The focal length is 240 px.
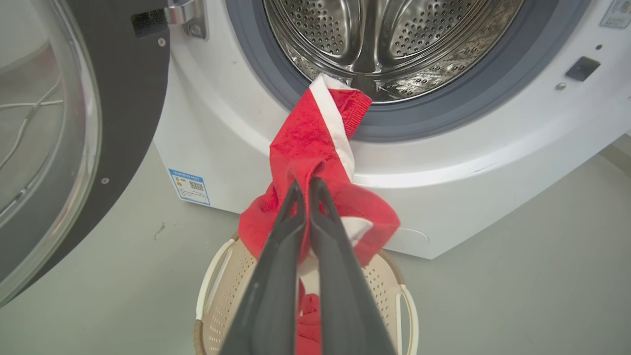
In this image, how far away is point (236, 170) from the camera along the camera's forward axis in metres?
0.428

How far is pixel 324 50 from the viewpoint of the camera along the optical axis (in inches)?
26.59

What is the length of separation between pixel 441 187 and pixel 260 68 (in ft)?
1.020

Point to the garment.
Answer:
[310, 147]

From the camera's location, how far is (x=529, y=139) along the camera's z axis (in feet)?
0.971

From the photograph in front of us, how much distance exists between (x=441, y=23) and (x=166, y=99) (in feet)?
2.049

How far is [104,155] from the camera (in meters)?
0.236

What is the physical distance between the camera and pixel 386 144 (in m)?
0.354

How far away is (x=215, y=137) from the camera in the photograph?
37.5 cm

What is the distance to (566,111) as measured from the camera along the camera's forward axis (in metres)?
0.265

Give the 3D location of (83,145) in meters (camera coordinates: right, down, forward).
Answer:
(-0.153, -0.017, 0.153)

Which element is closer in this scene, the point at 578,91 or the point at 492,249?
the point at 578,91

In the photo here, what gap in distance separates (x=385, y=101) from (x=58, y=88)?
379 mm

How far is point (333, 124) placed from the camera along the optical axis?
0.290 metres

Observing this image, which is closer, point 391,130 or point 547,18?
point 547,18

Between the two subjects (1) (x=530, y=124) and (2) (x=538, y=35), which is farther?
(1) (x=530, y=124)

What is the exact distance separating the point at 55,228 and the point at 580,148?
0.528 metres

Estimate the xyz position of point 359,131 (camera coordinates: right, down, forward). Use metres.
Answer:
(0.062, -0.055, 0.344)
